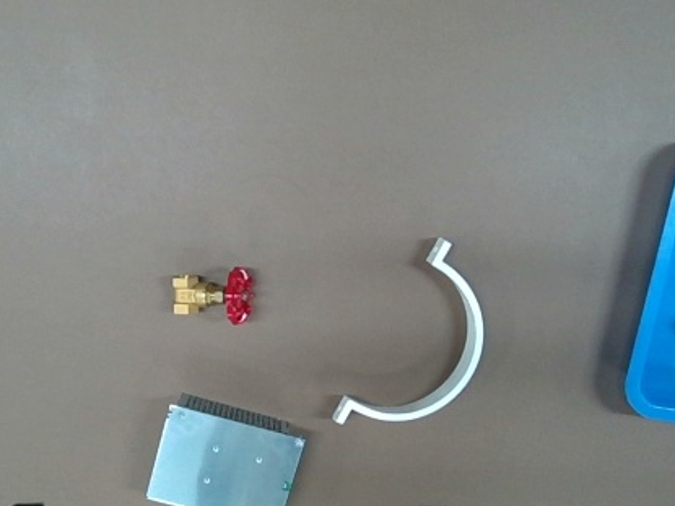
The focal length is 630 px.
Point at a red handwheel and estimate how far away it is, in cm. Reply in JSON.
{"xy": [239, 295], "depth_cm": 56.0}
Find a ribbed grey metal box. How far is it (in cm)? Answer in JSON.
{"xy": [228, 459], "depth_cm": 58.9}
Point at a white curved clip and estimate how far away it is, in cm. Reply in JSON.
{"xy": [449, 389], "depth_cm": 59.7}
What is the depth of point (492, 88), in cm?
56.9
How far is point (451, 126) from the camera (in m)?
0.575
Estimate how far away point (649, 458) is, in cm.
63.4
